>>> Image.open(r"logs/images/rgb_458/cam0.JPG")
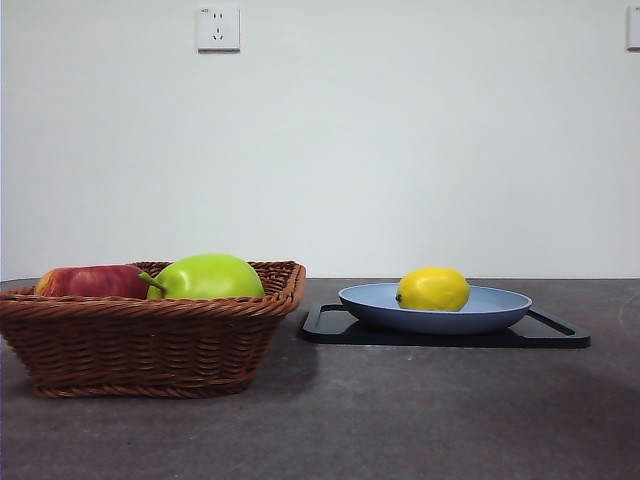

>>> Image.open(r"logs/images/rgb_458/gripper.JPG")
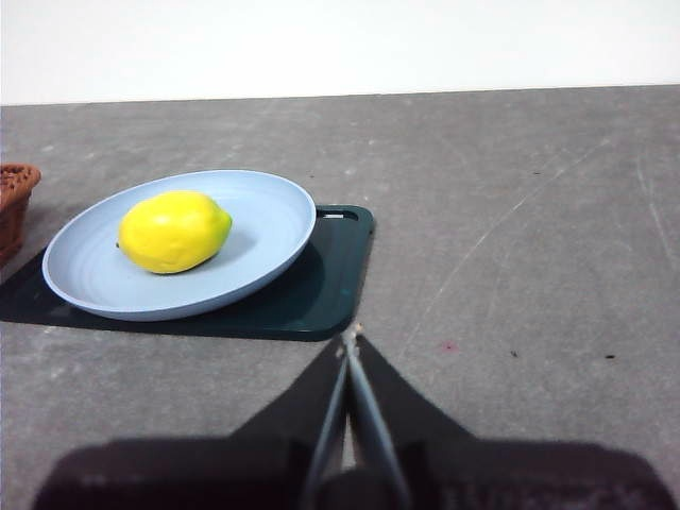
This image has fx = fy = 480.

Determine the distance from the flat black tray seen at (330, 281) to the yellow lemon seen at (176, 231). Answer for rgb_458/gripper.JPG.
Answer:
Roughly 11.1 centimetres.
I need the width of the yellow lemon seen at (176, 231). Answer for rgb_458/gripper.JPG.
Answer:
Roughly 7.5 centimetres.
